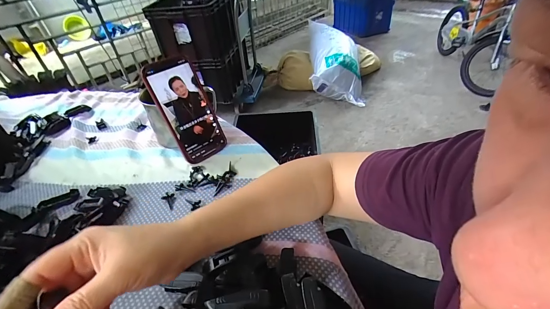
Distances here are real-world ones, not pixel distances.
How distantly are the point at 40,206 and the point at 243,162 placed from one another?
289 mm

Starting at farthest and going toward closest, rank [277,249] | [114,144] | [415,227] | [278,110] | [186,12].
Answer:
[278,110]
[186,12]
[114,144]
[277,249]
[415,227]

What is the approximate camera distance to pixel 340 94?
207.1cm

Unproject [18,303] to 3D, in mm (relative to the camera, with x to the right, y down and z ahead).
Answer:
(-164, 96, 179)

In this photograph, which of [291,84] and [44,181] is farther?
[291,84]

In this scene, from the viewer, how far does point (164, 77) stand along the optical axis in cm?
41.7

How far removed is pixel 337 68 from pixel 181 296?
194.1 centimetres

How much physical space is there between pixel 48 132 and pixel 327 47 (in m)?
2.00

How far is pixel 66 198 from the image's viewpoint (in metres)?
0.40

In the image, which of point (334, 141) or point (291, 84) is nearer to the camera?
point (334, 141)

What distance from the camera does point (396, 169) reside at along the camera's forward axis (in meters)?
0.28

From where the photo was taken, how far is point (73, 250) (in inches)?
8.00

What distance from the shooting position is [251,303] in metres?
0.24

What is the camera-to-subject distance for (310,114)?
145.2 centimetres

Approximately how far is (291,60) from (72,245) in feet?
7.15

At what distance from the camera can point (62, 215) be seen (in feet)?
1.29

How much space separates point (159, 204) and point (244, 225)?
17.4 centimetres

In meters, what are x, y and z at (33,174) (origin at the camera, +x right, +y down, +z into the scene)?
(-0.401, 0.034, 0.464)

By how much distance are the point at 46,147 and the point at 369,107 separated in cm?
190.9

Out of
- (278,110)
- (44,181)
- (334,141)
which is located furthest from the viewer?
(278,110)

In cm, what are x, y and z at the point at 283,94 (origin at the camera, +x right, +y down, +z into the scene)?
(6.8, -50.0, 231.9)

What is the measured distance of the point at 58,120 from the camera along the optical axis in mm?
580

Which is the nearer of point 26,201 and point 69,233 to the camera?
point 69,233
